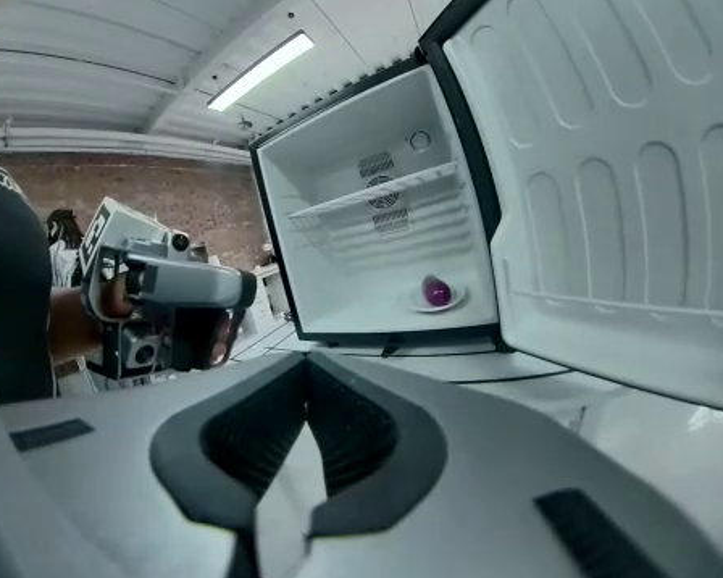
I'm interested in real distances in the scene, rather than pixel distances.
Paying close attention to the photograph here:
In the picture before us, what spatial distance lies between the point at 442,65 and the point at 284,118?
3855mm

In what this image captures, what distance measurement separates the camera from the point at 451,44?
0.208 metres

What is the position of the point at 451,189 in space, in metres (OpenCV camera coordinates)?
(0.210, -0.216, 0.521)

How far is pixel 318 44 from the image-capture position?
1667 mm

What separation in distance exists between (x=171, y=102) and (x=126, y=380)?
9.342 feet

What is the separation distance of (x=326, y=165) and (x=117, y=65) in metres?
2.396

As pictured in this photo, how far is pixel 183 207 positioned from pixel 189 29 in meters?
2.133

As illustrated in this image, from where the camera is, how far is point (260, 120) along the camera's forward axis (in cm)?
280.6

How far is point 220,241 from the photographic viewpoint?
304.6 cm

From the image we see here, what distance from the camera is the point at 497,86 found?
20.3cm

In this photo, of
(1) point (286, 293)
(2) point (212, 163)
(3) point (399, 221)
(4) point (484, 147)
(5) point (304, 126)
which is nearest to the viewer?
(4) point (484, 147)

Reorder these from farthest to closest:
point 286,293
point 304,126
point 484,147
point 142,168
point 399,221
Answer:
point 142,168 → point 399,221 → point 286,293 → point 304,126 → point 484,147

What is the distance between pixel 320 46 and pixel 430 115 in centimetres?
248.7

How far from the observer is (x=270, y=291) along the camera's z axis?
353.8cm

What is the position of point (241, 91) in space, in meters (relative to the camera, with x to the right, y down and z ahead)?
(-1.050, -1.795, 1.582)

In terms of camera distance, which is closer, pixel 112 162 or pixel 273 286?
pixel 112 162

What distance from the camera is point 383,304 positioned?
579 millimetres

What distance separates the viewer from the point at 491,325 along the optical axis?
38.9 centimetres

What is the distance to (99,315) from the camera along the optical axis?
0.117 metres

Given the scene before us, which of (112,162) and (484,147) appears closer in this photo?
(484,147)

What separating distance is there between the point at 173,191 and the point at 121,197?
697 mm

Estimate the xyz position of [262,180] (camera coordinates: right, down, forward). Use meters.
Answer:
(-0.207, -0.229, 0.451)

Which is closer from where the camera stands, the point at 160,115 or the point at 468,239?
the point at 468,239
